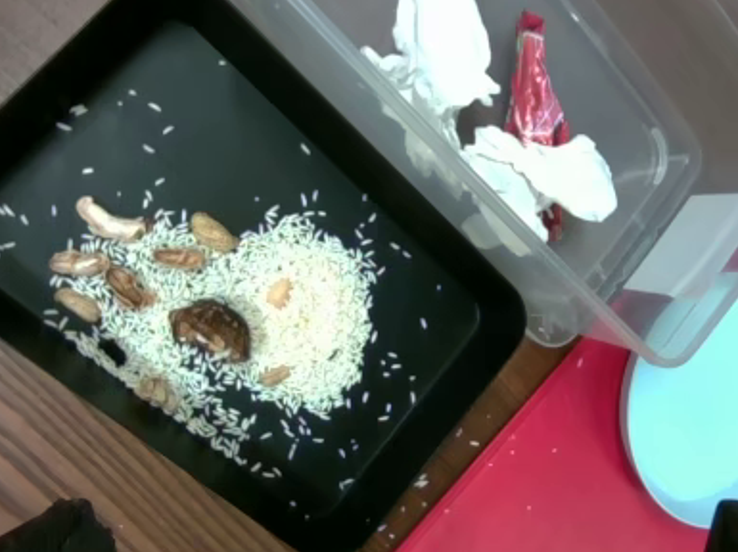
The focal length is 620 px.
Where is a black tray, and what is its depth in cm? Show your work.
Pixel: (167, 45)
Endpoints: (21, 88), (410, 477)
Size in the image = sqrt((410 - 21)^2 + (477 - 88)^2) = 550 px
Real size ≈ 27.3 cm
Distance = focal length * real size / size in the image = 620 * 27.3 / 550 = 30.8 cm
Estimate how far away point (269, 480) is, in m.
0.353
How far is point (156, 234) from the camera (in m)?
0.323
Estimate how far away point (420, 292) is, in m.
0.377
